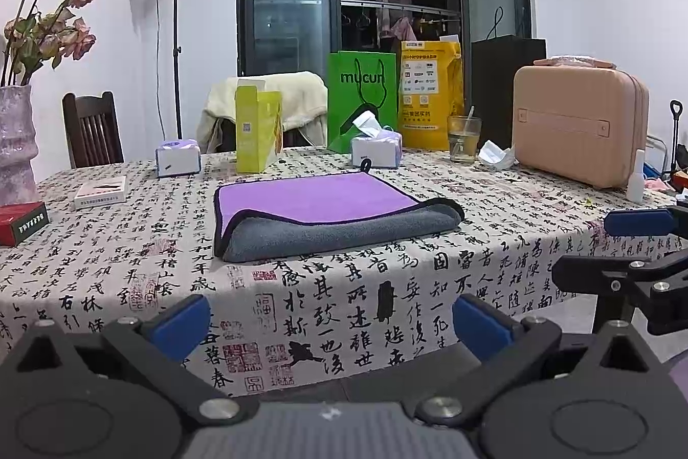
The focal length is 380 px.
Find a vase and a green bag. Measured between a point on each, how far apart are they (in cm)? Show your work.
Vase: pixel (7, 139), depth ≈ 50.8 cm
Green bag: pixel (360, 98), depth ≈ 98.3 cm
Difference across the image ≈ 69.2 cm
Depth difference = 98.3 − 50.8 = 47.5 cm
Total distance = √(difference across the image² + depth difference²) = √(69.2² + 47.5²) = 83.9 cm
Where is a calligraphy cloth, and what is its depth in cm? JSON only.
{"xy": [386, 272], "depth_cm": 37.2}
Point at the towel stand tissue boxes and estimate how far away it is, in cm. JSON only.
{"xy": [376, 152], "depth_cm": 80.9}
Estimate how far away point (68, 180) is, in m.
0.79
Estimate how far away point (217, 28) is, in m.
2.08
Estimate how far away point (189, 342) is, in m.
0.12
